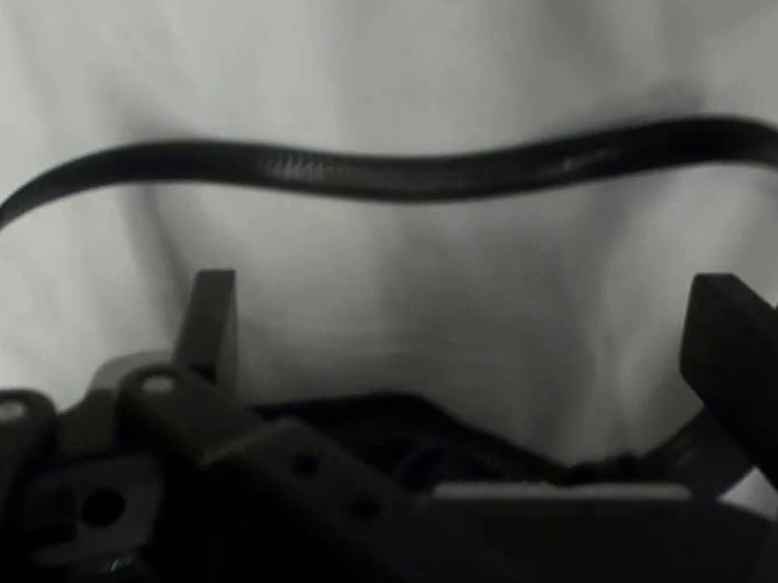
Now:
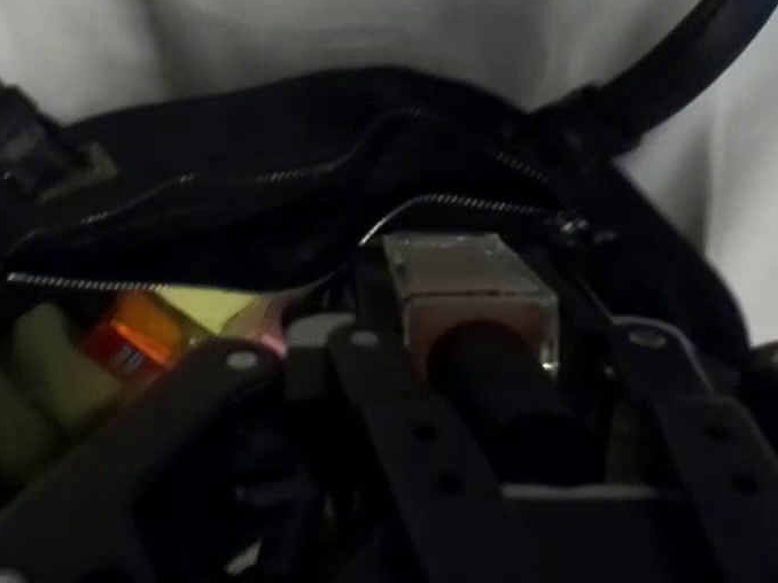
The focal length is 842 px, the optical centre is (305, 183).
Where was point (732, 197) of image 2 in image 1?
out of view
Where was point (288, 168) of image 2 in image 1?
hidden
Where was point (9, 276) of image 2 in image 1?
out of view
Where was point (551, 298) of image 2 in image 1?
on the gripper
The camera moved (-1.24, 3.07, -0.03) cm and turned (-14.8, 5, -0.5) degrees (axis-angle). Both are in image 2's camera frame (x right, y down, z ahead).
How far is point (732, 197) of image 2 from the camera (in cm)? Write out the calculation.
In image 1: out of view, so can't triangulate
Depth ≈ 31.0 cm
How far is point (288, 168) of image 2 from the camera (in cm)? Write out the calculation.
In image 1: hidden, so can't triangulate
Depth ≈ 24.3 cm
